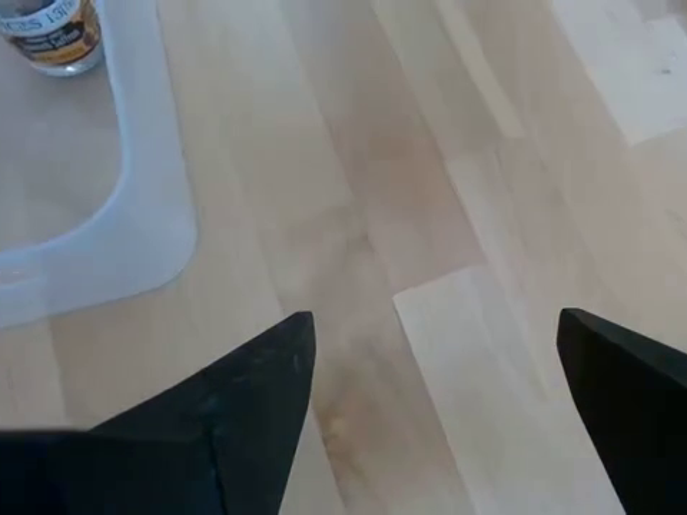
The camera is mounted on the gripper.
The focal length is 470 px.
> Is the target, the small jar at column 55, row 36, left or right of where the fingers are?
left
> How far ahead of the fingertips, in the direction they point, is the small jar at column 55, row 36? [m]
~0.126 m
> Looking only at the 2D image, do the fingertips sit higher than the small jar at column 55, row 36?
no
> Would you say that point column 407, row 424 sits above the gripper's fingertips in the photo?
no
